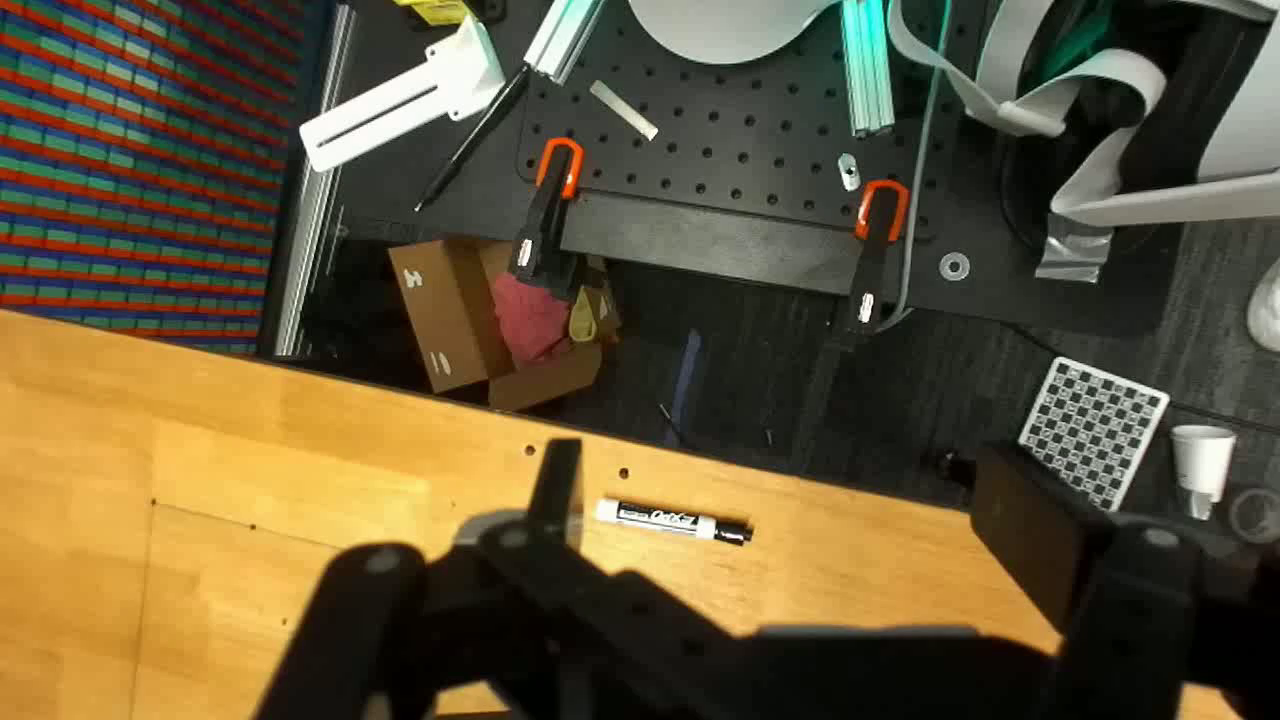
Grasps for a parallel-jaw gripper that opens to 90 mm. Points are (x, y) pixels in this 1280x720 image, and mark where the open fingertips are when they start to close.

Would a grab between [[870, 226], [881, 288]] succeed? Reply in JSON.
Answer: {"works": false, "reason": "too_narrow"}

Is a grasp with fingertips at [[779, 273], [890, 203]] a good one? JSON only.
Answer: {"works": false, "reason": "slips"}

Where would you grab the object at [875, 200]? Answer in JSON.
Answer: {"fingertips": [[843, 254], [908, 260]]}

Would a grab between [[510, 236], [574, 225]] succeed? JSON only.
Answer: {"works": true}

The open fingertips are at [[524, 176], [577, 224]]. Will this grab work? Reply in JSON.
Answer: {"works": true}

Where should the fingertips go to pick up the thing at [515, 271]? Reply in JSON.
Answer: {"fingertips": [[524, 212], [572, 226]]}

